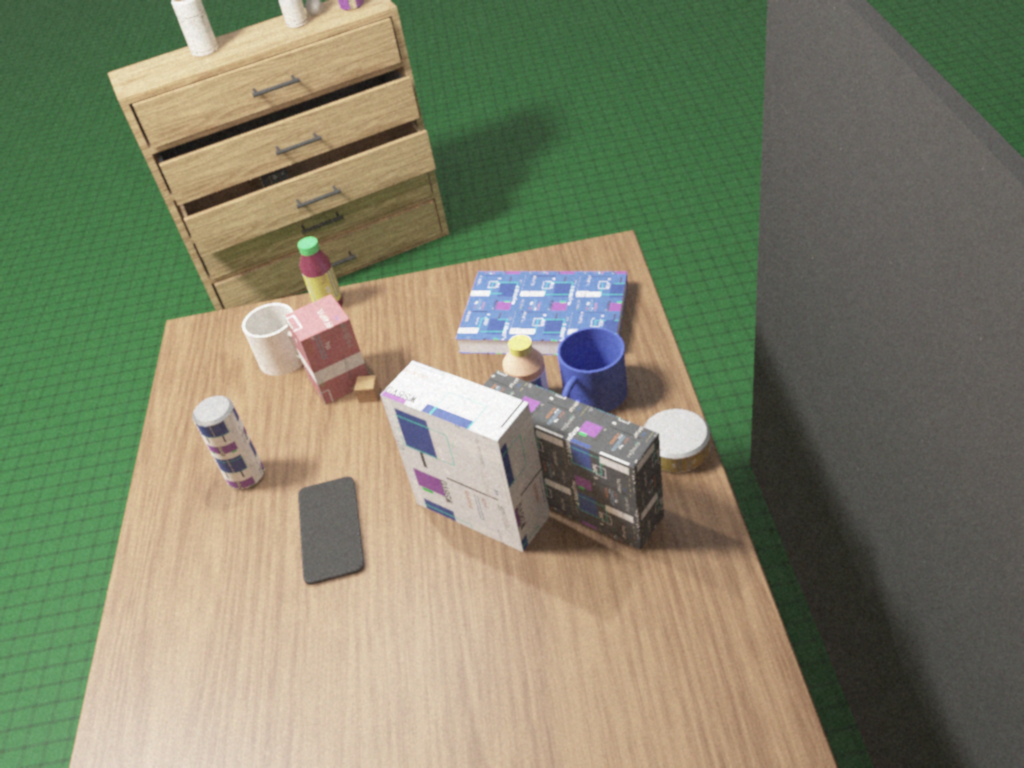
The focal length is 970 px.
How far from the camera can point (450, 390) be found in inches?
43.21

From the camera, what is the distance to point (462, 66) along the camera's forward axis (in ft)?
11.91

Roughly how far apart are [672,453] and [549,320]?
0.32 meters

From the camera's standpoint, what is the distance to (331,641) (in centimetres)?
111.9

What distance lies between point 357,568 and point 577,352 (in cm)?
42.3

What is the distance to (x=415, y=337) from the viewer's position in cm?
148.9

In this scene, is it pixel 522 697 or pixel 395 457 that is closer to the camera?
pixel 522 697

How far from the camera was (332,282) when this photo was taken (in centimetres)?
153.7

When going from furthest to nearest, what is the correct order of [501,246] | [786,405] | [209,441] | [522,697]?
1. [501,246]
2. [786,405]
3. [209,441]
4. [522,697]

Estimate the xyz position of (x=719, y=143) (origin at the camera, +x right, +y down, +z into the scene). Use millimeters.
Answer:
(643, -745, 2994)

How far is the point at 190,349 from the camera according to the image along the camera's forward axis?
1.55 m

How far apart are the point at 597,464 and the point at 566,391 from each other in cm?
20.0

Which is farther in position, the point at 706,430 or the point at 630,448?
the point at 706,430

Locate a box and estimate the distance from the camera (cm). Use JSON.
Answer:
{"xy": [469, 453], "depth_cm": 108.4}

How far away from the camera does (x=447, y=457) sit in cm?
111.9

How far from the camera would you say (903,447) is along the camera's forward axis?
119.1cm

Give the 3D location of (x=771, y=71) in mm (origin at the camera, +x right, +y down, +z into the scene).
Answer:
(382, -460, 1422)

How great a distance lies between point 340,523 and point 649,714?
18.12 inches
